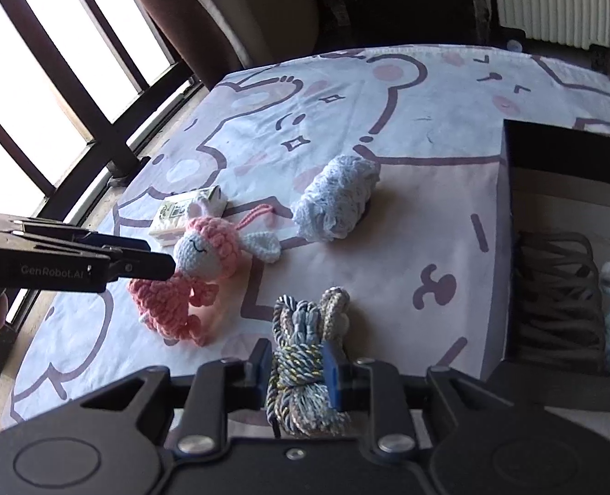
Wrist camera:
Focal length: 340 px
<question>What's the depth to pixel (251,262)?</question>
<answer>28.4 cm.</answer>
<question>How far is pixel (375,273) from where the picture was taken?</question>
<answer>24.2 cm.</answer>
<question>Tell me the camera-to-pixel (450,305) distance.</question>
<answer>20.8 cm.</answer>
